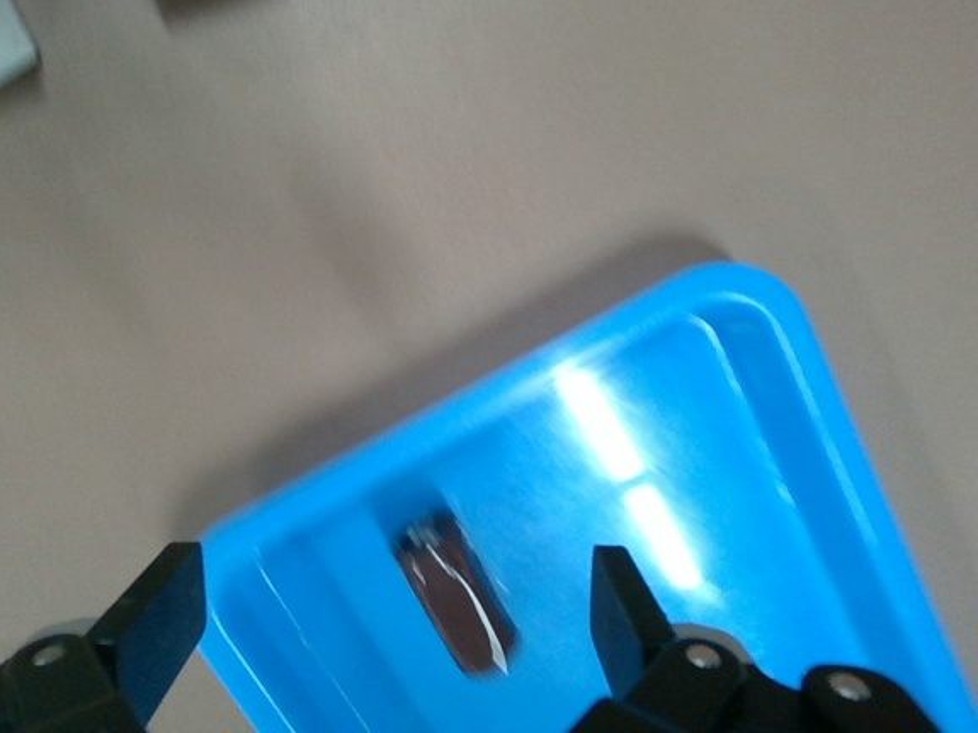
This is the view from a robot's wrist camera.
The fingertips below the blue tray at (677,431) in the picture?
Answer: Yes.
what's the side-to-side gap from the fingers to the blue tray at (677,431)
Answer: Approximately 11.2 cm to the right.
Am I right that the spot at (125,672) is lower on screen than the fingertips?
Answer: Yes.
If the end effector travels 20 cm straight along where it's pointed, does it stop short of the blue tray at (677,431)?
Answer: No.
